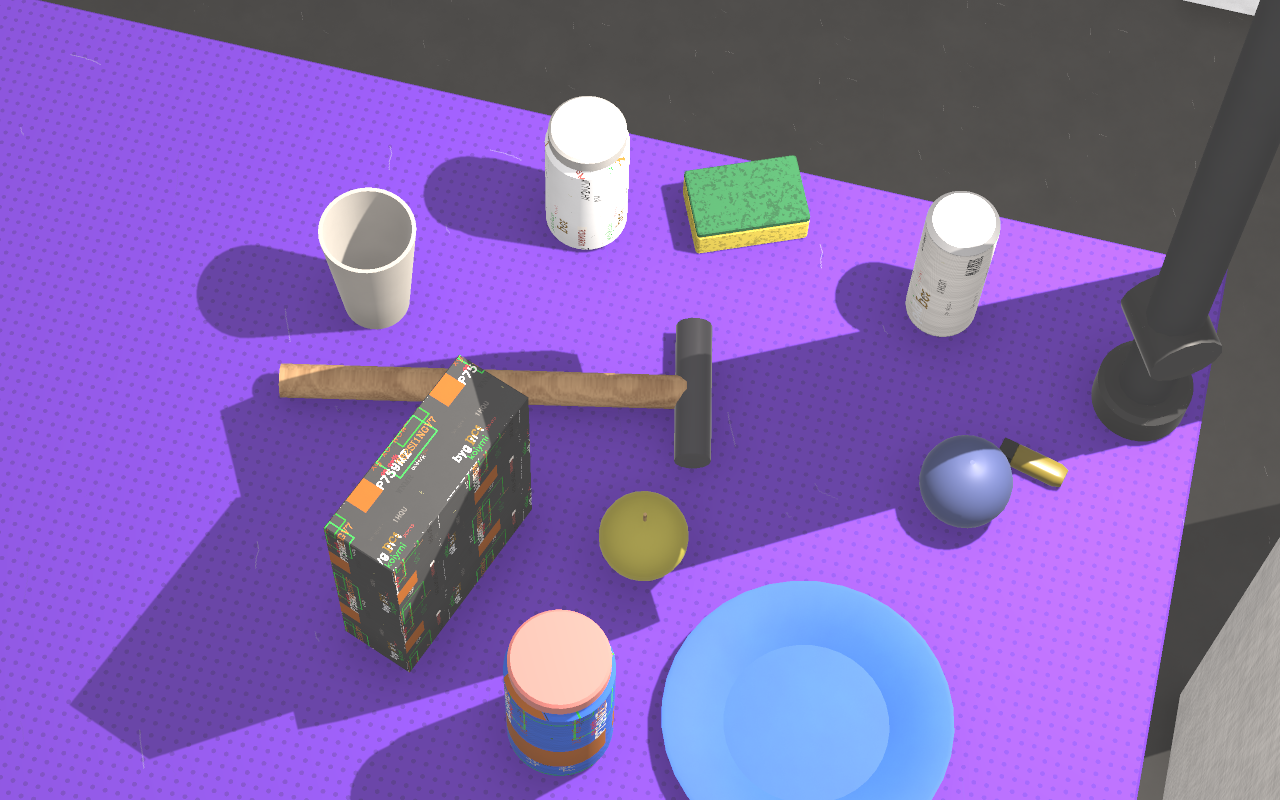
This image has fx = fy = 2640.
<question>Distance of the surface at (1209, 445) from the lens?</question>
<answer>295 cm</answer>
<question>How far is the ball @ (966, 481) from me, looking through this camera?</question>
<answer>186 cm</answer>
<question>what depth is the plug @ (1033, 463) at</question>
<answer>192 cm</answer>
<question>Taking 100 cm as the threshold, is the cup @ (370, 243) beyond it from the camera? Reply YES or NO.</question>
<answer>YES</answer>
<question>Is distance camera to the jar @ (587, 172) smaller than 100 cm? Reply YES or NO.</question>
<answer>NO</answer>
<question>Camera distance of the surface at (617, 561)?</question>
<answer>185 cm</answer>
